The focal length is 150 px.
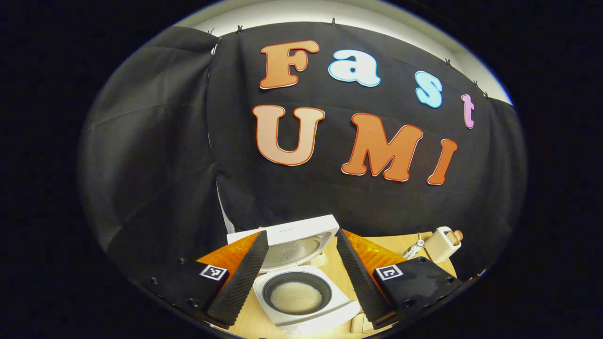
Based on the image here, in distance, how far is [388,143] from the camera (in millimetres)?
591

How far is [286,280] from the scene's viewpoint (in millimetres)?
400

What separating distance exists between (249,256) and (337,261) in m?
0.63

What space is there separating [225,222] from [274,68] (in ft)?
3.63

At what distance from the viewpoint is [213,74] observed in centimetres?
55.3

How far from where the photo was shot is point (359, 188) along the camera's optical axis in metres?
0.68

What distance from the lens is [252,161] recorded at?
0.74m

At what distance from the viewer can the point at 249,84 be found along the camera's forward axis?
22.60 inches

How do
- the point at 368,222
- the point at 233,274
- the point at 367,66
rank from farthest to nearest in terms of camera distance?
the point at 368,222
the point at 367,66
the point at 233,274

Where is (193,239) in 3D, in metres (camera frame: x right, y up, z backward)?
(-0.585, -0.417, -0.592)

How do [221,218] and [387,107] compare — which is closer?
[387,107]

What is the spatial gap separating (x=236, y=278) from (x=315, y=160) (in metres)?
0.62

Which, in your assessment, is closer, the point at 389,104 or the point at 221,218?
the point at 389,104

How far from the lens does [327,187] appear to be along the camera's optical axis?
704mm

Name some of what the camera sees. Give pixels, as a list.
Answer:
- white rice cooker (301, 286)

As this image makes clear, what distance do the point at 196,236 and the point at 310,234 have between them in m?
0.74

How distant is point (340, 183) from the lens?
689mm

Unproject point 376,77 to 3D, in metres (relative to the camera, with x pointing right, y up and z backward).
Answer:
(0.335, 0.474, -0.479)
